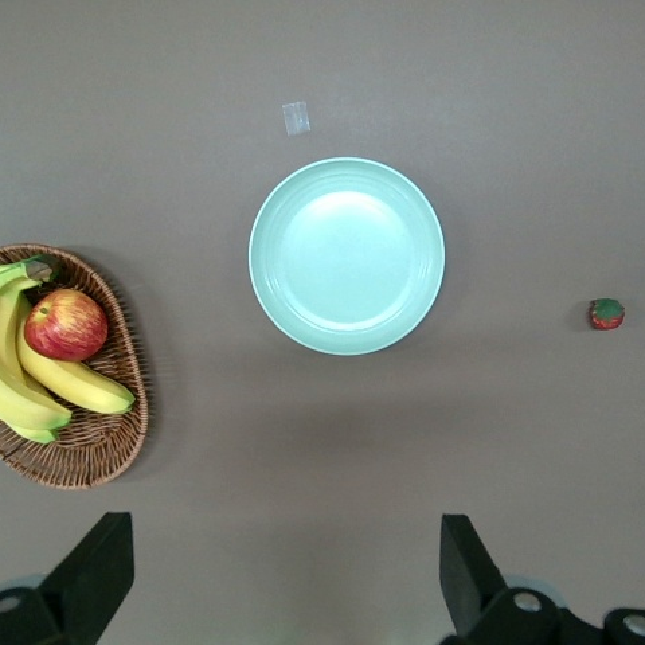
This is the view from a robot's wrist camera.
To grasp the round mint-green plate located at 346,247, the jaws have to slide right.
Along the tool axis, the round mint-green plate located at 346,247 sits beyond the tool tip by 0.39 m.
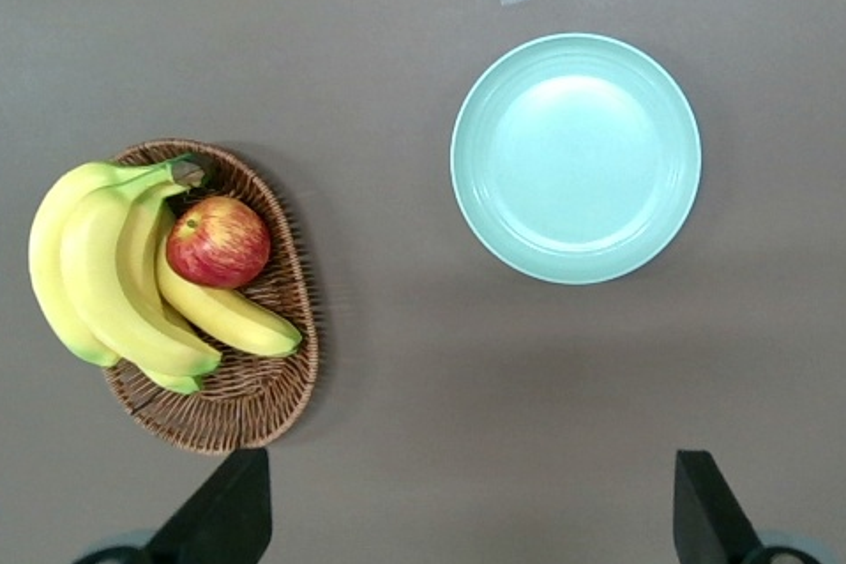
To grasp the round mint-green plate located at 576,137, the jaws have to slide right.
Along the tool axis, the round mint-green plate located at 576,137 sits beyond the tool tip by 0.40 m.
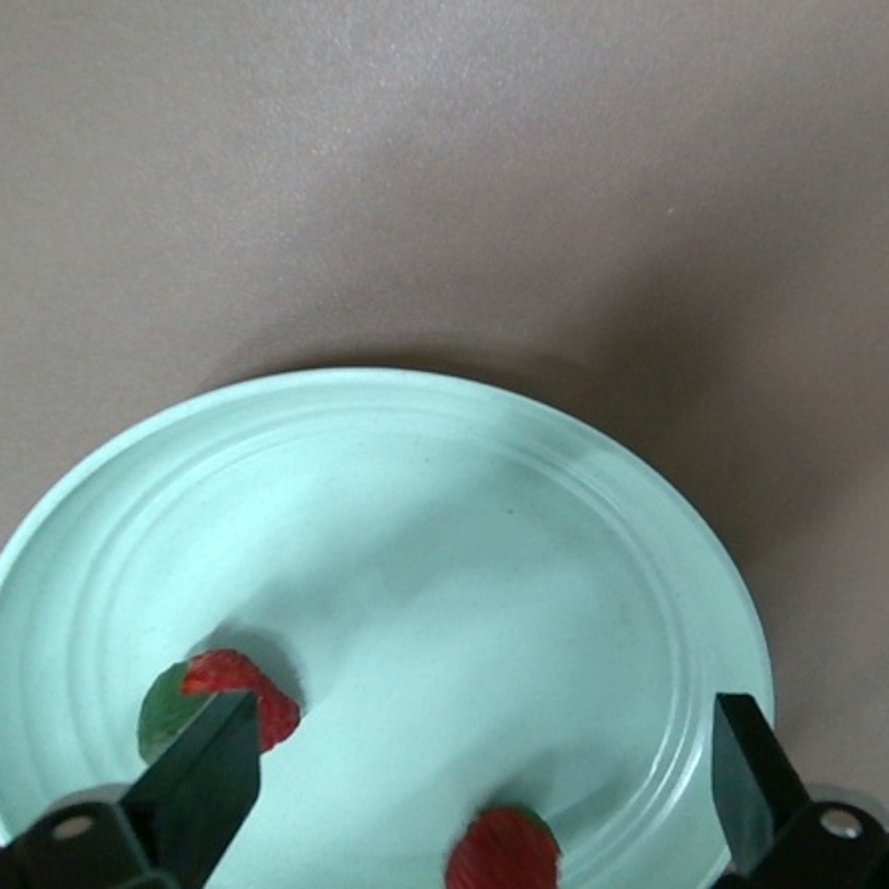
Along the tool axis, the strawberry located at 505,849 sits beyond the tool tip by 0.04 m.
